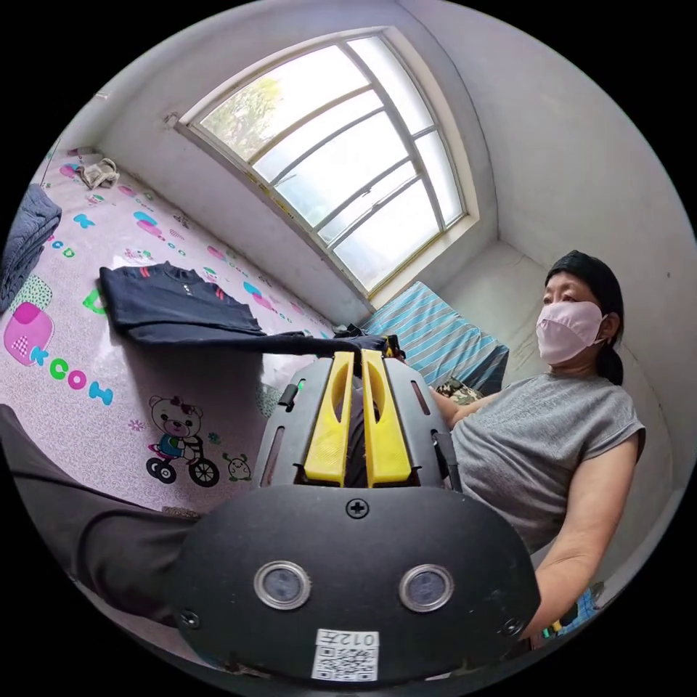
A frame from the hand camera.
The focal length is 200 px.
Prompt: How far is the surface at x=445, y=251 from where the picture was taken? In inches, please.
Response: 80.4 inches

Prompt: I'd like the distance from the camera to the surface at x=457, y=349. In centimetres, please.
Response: 150.1 centimetres

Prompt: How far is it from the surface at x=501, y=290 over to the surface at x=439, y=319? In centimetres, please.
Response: 123.5 centimetres

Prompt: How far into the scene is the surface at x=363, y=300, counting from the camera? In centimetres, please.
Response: 197.1 centimetres

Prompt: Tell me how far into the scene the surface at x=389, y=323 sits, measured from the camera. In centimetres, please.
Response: 196.3 centimetres

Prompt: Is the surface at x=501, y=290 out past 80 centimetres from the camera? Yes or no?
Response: yes

